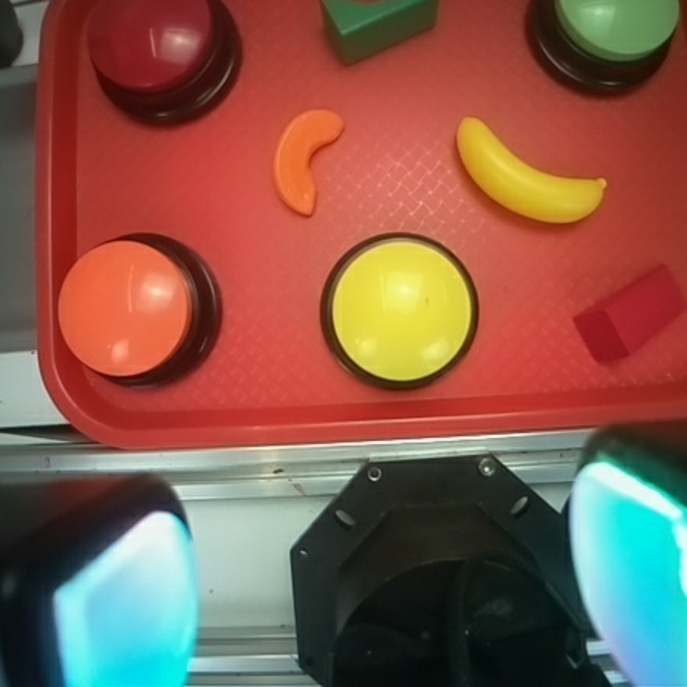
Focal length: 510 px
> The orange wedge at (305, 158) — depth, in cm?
30.0 centimetres
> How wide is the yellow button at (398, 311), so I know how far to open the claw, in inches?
3.3 inches
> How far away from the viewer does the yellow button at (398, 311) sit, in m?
0.275 metres
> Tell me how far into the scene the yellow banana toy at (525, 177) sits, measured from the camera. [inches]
11.3 inches
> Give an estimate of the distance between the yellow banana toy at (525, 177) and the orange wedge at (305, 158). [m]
0.128 metres
